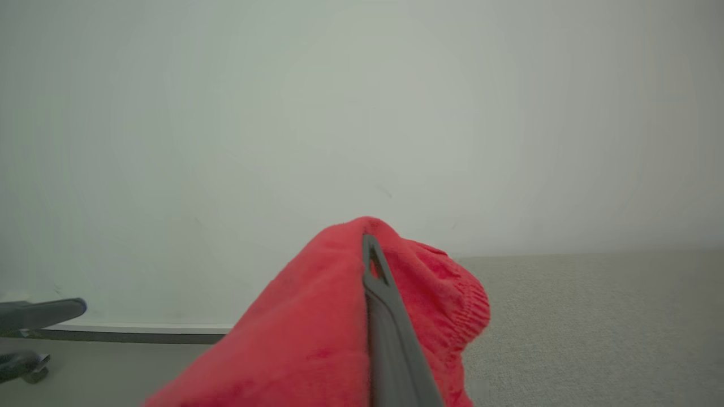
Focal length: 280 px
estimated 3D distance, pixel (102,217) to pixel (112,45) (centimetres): 37.7
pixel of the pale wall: (340,113)
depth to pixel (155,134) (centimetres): 54.9
